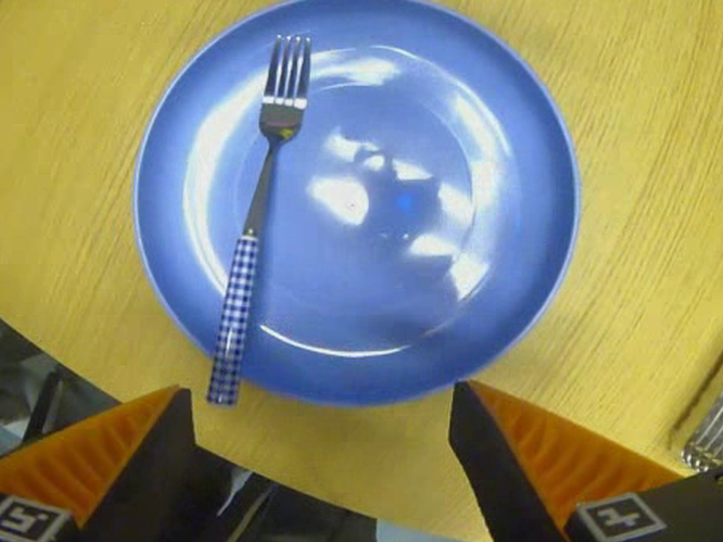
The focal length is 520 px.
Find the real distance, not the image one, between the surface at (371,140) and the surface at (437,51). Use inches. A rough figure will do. about 2 in
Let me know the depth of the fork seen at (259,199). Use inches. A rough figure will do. about 9 in
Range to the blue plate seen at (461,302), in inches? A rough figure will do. about 9 in
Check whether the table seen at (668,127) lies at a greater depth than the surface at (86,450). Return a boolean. true
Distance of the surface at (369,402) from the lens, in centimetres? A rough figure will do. about 23 cm
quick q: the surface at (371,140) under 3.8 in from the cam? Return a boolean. false
